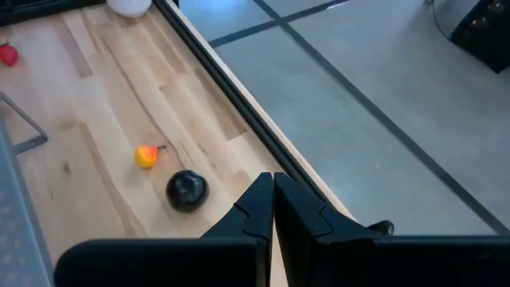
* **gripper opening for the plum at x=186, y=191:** 5 centimeters.
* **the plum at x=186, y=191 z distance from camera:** 34 centimeters.
